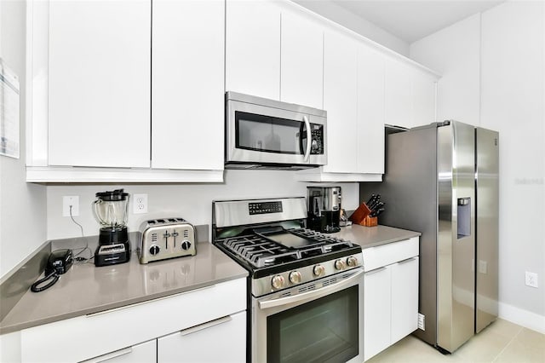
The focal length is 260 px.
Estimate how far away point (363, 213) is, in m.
2.367
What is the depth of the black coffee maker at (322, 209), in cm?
214.3
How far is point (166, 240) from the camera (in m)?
1.435
